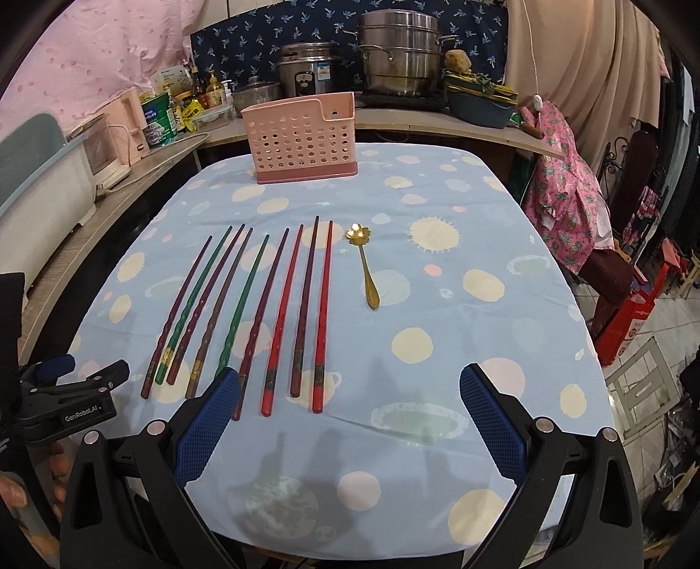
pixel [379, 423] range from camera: 0.186 meters.
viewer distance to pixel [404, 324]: 0.242 meters.
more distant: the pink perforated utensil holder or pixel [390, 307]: The pink perforated utensil holder.
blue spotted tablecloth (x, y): [438, 349]
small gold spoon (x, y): [363, 265]
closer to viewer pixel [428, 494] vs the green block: Can't see any green block.
